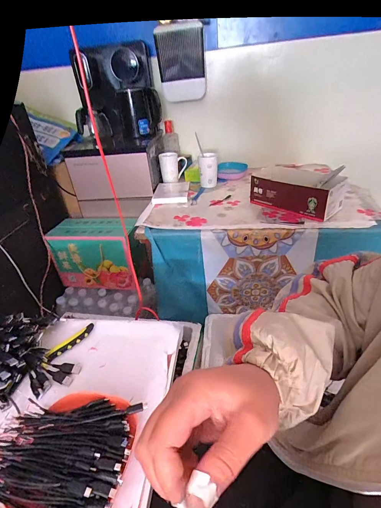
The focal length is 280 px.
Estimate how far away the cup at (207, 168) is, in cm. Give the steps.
Edge pixels: (207, 152), (210, 188)
Physical size ≈ 14.5 cm
Apparent size = √((210 - 207)² + (188 - 152)²) = 36 px
Depth = focal length · physical size / apparent size = 280 · 14.5 / 36 = 112.8 cm
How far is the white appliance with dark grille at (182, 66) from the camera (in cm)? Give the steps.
Edge pixels: (177, 20), (184, 102)
Physical size ≈ 29.7 cm
Apparent size = √((184 - 177)² + (102 - 20)²) = 82 px
Depth = focal length · physical size / apparent size = 280 · 29.7 / 82 = 101.4 cm
